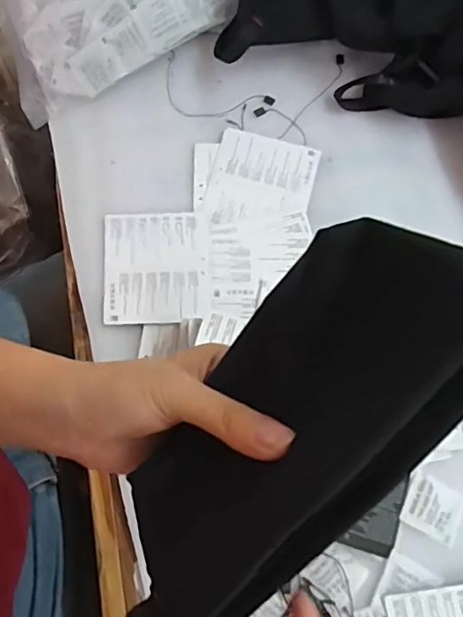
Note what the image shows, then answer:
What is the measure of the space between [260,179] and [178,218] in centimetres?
8.5

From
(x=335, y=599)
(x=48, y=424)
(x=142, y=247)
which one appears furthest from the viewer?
(x=142, y=247)

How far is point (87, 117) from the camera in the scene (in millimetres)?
492

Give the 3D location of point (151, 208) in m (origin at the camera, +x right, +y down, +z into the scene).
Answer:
(-0.075, -0.092, 0.471)

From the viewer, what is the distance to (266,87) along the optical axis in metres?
0.516

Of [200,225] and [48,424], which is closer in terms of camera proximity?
[48,424]

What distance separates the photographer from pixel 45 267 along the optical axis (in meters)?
0.585

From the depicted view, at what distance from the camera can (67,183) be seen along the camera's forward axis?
47.3 centimetres

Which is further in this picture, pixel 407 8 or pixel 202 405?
pixel 407 8

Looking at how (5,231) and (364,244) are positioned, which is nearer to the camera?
(364,244)

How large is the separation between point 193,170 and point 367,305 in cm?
31.5

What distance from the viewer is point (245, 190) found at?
48.8 centimetres

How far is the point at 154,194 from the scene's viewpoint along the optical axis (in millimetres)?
475

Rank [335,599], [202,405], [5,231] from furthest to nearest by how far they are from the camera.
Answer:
1. [5,231]
2. [335,599]
3. [202,405]

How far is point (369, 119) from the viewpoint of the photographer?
20.74 inches

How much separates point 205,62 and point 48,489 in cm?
41.5

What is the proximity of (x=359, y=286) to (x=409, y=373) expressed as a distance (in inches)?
1.54

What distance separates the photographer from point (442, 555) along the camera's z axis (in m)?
0.431

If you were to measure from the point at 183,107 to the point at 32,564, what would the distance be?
1.339 ft

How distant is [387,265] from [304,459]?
7.8cm

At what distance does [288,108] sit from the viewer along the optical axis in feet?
1.701

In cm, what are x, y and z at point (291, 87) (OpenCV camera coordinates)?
(5.4, -21.7, 51.9)

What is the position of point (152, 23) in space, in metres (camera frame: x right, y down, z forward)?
(-0.076, -0.270, 0.480)
